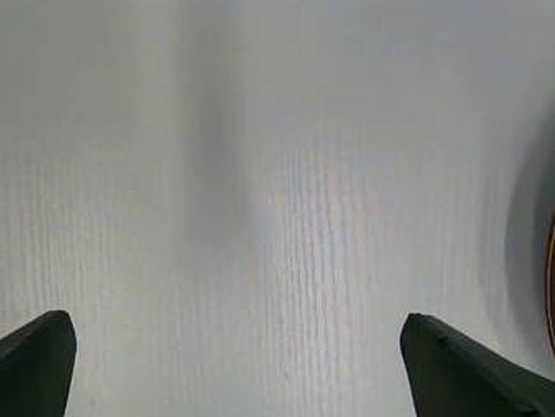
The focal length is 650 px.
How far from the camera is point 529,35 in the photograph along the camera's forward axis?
11.84 inches

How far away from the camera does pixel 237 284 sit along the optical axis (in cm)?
29.7

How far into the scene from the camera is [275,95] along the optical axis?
290mm

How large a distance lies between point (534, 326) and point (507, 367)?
0.23 m

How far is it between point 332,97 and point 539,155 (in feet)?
0.33

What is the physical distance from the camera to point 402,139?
0.981 ft

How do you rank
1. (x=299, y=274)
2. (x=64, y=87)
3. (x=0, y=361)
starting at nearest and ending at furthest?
(x=0, y=361) → (x=64, y=87) → (x=299, y=274)

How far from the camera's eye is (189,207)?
291mm

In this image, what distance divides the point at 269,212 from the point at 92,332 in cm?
9.8

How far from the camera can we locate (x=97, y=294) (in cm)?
29.0

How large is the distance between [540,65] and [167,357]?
0.711ft

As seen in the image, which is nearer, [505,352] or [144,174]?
[144,174]

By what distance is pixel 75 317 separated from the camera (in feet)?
0.95

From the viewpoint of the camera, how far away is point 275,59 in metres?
0.29

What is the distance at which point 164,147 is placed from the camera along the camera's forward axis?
11.30 inches

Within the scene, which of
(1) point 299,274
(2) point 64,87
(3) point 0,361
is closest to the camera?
(3) point 0,361

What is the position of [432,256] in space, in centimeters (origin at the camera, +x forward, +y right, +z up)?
(30.6, 7.2, -2.3)

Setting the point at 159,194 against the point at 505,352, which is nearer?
the point at 159,194

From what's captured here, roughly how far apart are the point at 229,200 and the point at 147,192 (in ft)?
0.12

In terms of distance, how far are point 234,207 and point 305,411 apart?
0.341 feet

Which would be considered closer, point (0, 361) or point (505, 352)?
point (0, 361)

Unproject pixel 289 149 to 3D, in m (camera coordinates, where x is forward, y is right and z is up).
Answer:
(0.293, 0.005, 0.026)

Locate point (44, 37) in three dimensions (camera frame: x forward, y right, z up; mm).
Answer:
(276, -99, 72)
